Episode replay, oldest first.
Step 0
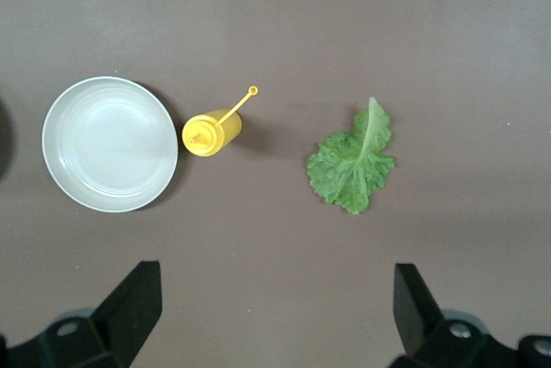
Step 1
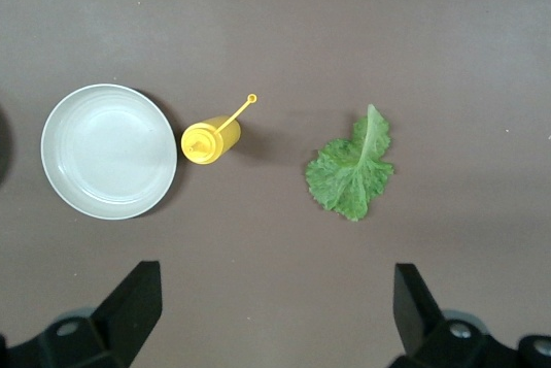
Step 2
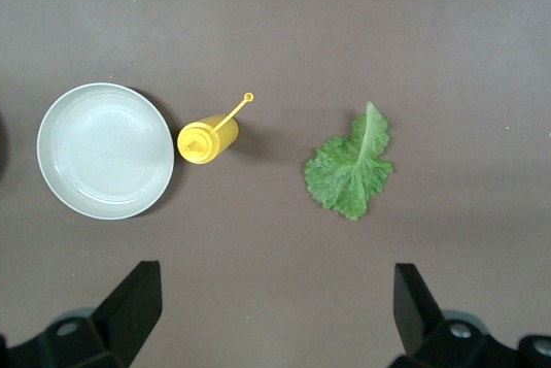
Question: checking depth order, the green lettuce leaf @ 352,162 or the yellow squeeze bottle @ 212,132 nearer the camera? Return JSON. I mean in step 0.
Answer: {"value": "yellow squeeze bottle"}

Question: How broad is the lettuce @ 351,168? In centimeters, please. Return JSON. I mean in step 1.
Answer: {"value_cm": 14.4}

